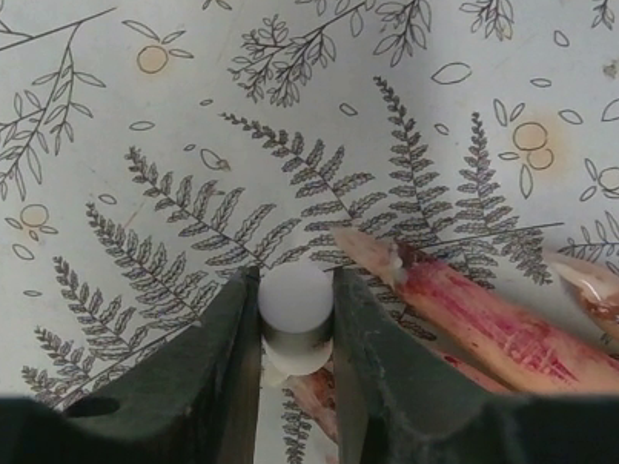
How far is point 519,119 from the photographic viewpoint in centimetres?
17.8

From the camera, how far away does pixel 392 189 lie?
0.18m

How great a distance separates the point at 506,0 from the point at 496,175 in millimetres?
48

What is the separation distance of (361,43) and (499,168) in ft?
0.17

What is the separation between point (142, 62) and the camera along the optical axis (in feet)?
0.61

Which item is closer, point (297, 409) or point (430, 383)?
point (430, 383)

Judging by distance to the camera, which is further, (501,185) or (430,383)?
(501,185)

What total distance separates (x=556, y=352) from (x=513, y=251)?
3.5cm

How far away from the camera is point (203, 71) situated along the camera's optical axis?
0.603ft

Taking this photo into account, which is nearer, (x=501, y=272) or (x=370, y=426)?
(x=370, y=426)

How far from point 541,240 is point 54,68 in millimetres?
144

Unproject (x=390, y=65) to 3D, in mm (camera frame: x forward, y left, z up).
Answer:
(180, -22, 46)

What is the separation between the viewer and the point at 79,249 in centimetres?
18.7

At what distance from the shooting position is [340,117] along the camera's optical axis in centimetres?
18.1

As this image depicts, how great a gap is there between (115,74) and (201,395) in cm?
13.0

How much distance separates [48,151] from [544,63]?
140mm

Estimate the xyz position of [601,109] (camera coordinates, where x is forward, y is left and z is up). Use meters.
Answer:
(0.177, -0.078, 0.033)

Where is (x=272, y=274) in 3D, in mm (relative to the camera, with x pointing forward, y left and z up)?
(140, 8, -9)

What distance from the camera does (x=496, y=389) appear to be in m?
0.15

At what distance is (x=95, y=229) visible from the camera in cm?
18.7

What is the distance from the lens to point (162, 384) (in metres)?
0.08
